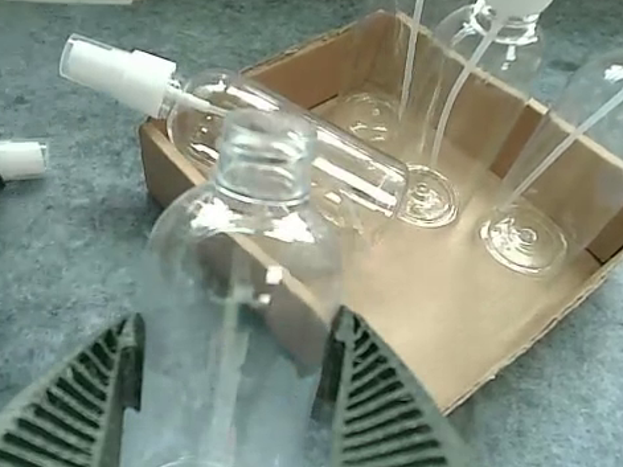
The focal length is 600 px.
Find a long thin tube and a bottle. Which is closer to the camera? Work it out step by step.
Long thin tube: pixel (619, 97), depth ~ 20.2 cm
Bottle: pixel (240, 298), depth ~ 11.6 cm
Compare the depths: 11.6 < 20.2
Closer: bottle
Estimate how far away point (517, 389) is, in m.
0.228
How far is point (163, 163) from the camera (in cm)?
23.9
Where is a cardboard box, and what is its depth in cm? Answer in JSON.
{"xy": [458, 315], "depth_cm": 24.6}
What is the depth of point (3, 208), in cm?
26.3
